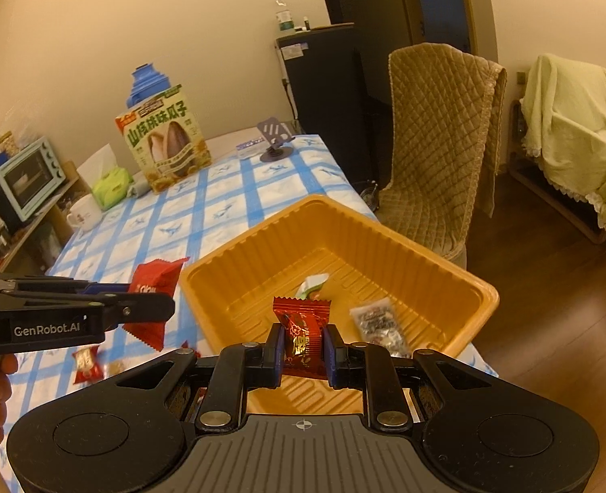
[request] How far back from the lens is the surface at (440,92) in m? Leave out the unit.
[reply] 0.668
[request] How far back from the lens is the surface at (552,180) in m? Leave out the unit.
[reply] 1.251
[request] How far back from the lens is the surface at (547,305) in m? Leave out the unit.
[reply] 0.952
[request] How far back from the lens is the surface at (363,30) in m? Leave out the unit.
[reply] 2.697
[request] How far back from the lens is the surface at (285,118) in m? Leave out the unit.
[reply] 1.373
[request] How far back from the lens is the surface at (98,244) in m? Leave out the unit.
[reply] 0.624
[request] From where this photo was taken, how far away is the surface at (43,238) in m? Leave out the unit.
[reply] 1.097
